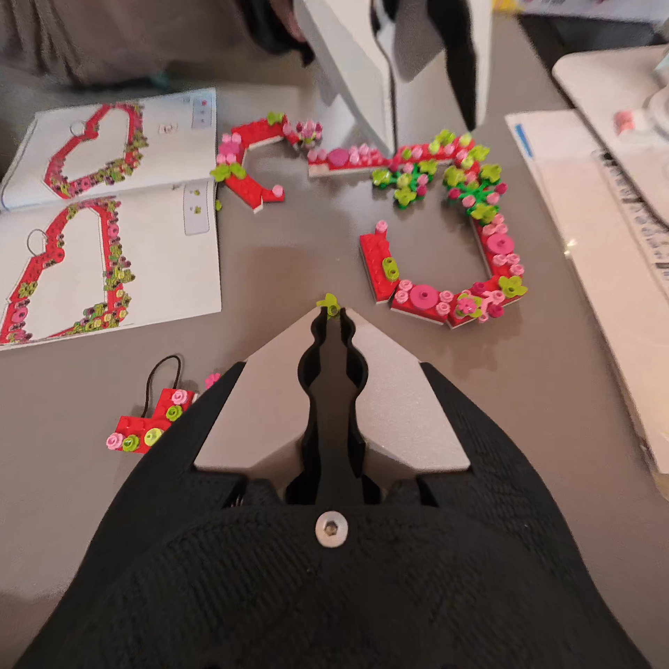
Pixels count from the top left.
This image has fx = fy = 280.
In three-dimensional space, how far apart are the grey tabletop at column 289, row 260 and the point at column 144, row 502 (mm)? 158 mm
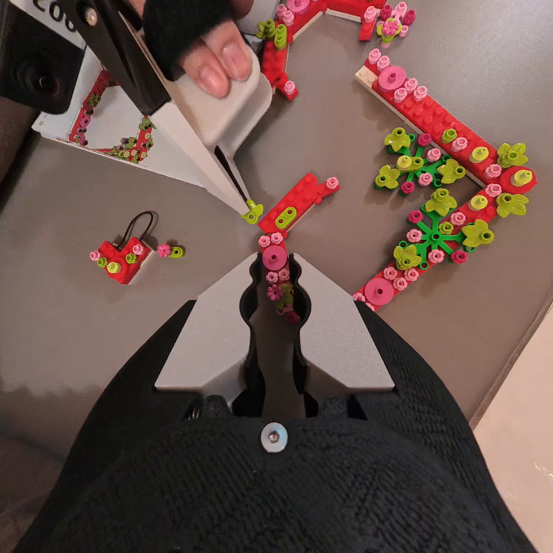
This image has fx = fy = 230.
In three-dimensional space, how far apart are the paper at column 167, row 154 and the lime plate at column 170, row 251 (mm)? 79 mm
